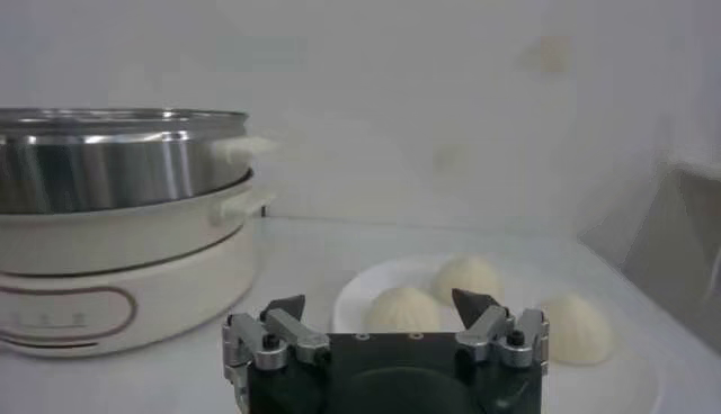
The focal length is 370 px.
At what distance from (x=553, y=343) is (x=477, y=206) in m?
0.371

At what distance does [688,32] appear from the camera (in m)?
0.593

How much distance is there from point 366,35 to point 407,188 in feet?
0.931

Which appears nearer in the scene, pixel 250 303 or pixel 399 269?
pixel 250 303

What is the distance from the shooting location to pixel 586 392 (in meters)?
0.340

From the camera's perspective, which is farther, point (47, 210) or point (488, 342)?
point (47, 210)

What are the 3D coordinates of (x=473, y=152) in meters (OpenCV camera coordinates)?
(0.202, -0.112, 0.680)

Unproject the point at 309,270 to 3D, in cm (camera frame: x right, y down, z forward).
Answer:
(-8.2, 8.5, 55.9)

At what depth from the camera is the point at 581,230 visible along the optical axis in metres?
0.693

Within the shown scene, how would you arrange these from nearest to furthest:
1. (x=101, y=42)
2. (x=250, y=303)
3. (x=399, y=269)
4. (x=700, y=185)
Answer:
(x=250, y=303)
(x=399, y=269)
(x=700, y=185)
(x=101, y=42)

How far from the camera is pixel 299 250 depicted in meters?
0.629

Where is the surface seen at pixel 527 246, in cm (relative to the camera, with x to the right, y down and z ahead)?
(30.6, 6.2, 69.0)

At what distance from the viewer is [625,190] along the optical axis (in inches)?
26.19

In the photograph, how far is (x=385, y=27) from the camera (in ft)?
2.115

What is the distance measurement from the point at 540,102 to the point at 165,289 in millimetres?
637

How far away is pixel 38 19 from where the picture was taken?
714 millimetres

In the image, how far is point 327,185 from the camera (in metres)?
0.729

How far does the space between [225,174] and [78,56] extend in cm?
59.6

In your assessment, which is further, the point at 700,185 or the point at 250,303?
the point at 700,185

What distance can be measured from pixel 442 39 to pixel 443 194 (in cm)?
27.2

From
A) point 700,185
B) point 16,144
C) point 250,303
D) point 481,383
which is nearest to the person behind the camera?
point 481,383

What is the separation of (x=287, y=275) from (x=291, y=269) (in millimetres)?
17

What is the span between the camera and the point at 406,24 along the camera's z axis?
64.0 cm
